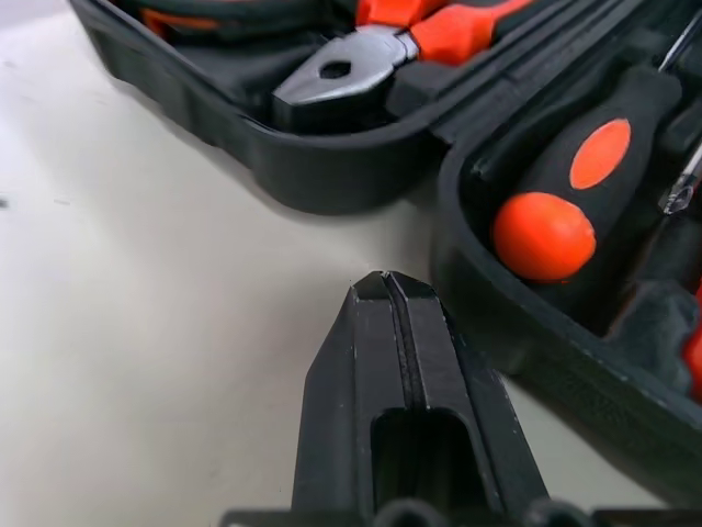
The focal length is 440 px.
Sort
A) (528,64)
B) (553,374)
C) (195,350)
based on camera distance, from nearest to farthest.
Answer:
(553,374)
(195,350)
(528,64)

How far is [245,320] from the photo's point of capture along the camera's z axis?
0.322 feet

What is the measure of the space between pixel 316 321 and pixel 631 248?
8.0cm

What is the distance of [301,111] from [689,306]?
0.310ft

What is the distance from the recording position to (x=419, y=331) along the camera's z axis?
71 millimetres

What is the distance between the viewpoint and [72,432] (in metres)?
0.08

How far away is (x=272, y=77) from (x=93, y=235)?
6.3 centimetres

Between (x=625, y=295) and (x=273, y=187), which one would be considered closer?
(x=625, y=295)

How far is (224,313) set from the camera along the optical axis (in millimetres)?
99

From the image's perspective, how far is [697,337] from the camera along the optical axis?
0.08 metres

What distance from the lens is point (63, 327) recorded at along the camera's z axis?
95 mm

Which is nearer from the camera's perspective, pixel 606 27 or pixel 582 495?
pixel 582 495

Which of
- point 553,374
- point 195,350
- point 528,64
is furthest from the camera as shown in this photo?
point 528,64

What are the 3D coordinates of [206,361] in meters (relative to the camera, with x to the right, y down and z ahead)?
(-0.030, 0.020, 0.092)

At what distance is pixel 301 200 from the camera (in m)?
0.11

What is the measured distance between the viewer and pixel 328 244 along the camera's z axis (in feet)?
0.37

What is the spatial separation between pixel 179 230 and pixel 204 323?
30mm

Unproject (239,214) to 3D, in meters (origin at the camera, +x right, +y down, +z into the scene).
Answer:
(-0.030, -0.014, 0.118)

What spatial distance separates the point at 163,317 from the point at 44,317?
27mm

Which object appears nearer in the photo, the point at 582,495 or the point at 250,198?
the point at 582,495

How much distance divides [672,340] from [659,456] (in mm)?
21

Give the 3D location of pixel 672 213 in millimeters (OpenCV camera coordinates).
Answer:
(80, -13, 106)

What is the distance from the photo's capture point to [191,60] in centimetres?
12.3
